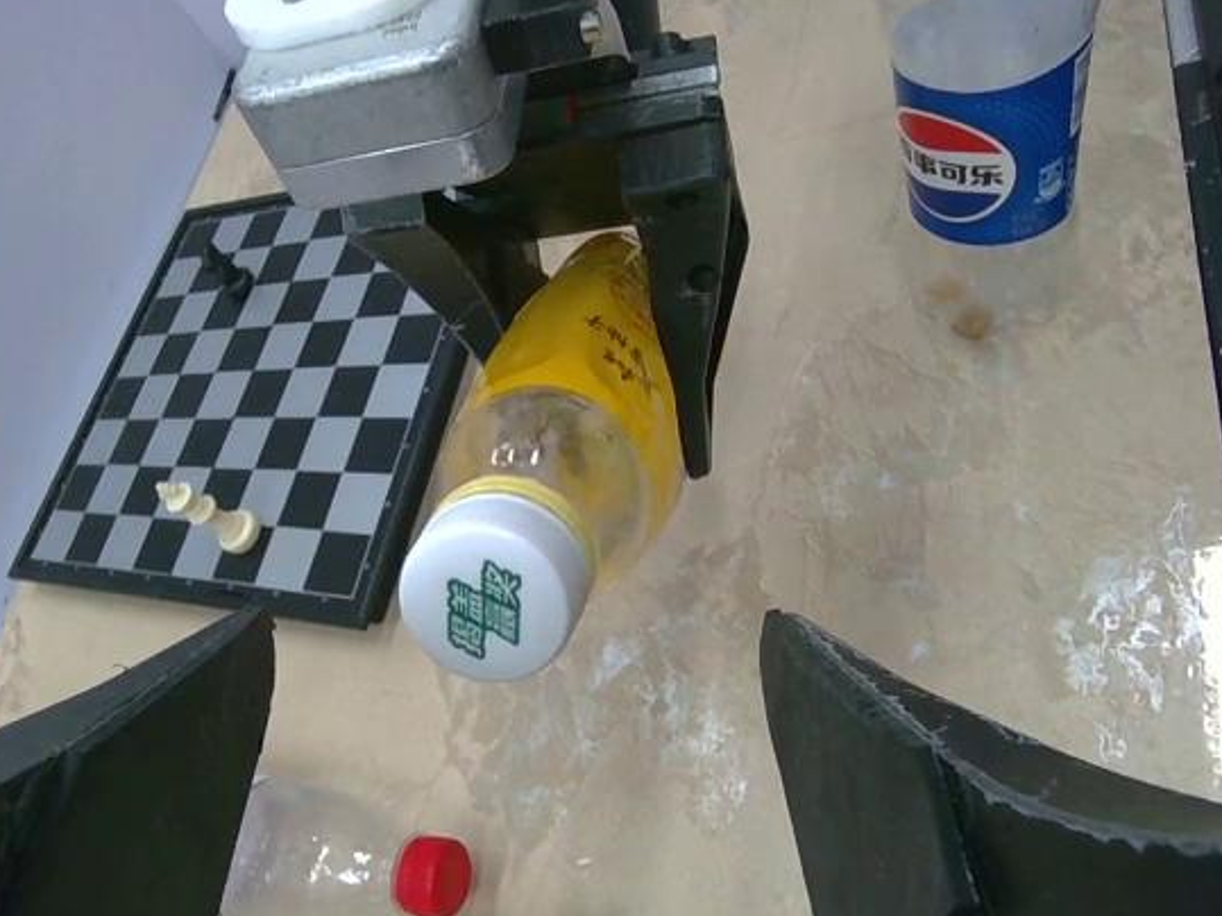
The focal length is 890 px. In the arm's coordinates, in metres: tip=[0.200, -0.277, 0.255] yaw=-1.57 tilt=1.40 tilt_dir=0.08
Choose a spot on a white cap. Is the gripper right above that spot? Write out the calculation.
White cap: pixel (495, 586)
Spot straight below the gripper: (514, 638)
Gap right in the image ≈ 0.000 m
Gap up in the image ≈ 0.006 m
Image right, in the arm's axes = (cos(yaw), sin(yaw)) = (cos(-1.57), sin(-1.57)) = (0.001, -1.000)
Image up, in the arm's axes = (-sin(yaw), cos(yaw)) = (1.000, 0.001)
Move = gap right × image right + gap up × image up = 0.000 × (0.001, -1.000) + 0.006 × (1.000, 0.001) = (0.006, 0.000) m
Goal = tip + move = (0.200, -0.277) + (0.006, 0.000) = (0.206, -0.277) m
Distance to move = √(0.006² + 0.000²) = 0.006 m
Lined up (within 0.02 m)? 0.006 < 0.02, so yes
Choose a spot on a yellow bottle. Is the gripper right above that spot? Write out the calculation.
Yellow bottle: pixel (561, 452)
Spot straight below the gripper: (514, 638)
Gap right in the image ≈ 0.007 m
Gap up in the image ≈ 0.037 m
Image right, in the arm's axes = (cos(yaw), sin(yaw)) = (cos(-1.57), sin(-1.57)) = (0.001, -1.000)
Image up, in the arm's axes = (-sin(yaw), cos(yaw)) = (1.000, 0.001)
Move = gap right × image right + gap up × image up = 0.007 × (0.001, -1.000) + 0.037 × (1.000, 0.001) = (0.037, -0.007) m
Goal = tip + move = (0.200, -0.277) + (0.037, -0.007) = (0.237, -0.284) m
Distance to move = √(0.037² + (-0.007)²) = 0.038 m
Lined up (within 0.02 m)? 0.038 ≥ 0.02, so no
